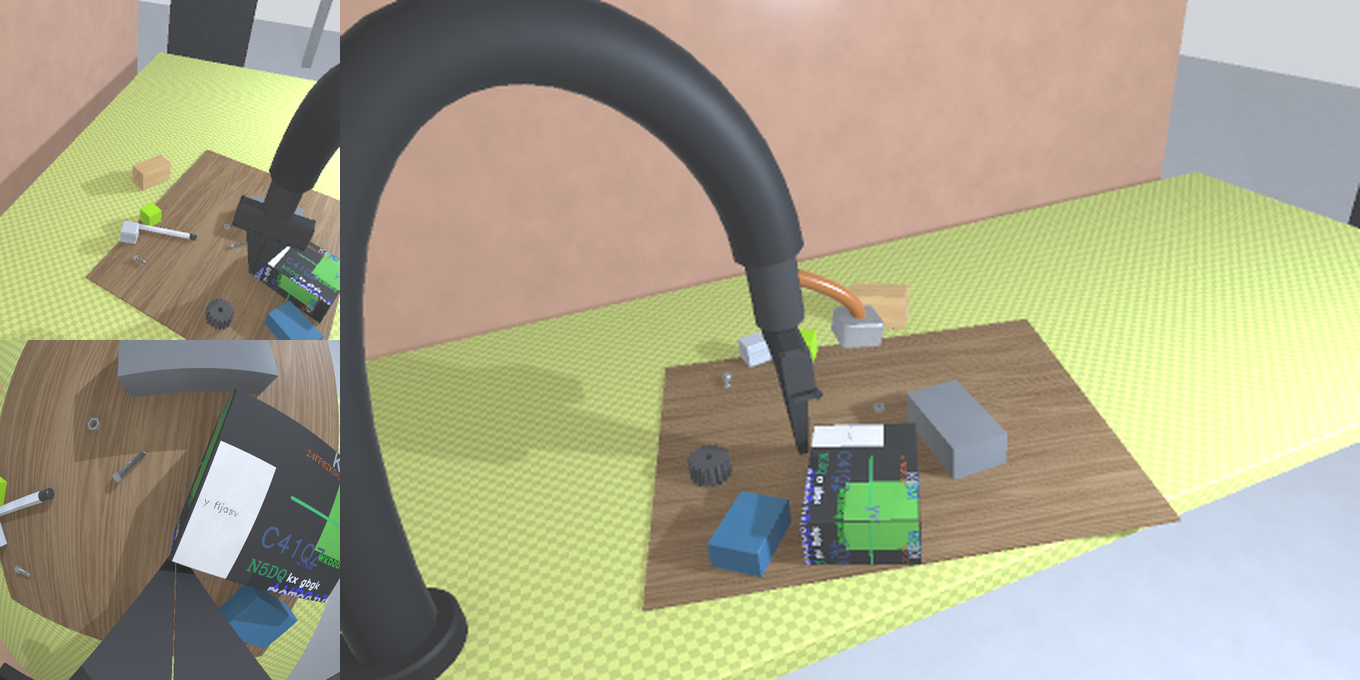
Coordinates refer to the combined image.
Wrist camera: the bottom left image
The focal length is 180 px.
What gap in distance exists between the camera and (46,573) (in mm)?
162

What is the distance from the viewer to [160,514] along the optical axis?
5.51 inches

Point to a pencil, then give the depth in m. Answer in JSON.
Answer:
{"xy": [23, 502], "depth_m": 0.138}

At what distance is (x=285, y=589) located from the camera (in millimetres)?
92

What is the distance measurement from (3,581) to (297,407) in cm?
41.6

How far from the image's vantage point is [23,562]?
0.164 m

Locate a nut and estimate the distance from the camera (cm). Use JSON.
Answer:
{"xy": [91, 423], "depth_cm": 12.8}

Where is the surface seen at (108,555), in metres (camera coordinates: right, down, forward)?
(-0.054, 0.040, 0.150)

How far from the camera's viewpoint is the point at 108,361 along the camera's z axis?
11.8cm

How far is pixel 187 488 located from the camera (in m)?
0.135

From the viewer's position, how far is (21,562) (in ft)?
0.539

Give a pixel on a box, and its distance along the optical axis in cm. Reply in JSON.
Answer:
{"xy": [271, 505], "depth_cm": 8.4}

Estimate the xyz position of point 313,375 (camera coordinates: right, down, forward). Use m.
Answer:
(0.138, -0.131, 0.103)

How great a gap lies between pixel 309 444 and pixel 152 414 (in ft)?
0.357

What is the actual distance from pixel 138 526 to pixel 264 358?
15.5 centimetres

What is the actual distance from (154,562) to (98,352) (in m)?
0.199

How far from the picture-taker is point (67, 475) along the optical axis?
0.140m

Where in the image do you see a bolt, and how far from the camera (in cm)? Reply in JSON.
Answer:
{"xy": [128, 467], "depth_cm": 12.9}

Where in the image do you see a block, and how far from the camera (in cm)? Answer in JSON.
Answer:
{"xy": [195, 366], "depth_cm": 8.5}

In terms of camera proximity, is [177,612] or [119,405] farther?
[119,405]

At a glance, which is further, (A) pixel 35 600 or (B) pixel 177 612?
(A) pixel 35 600
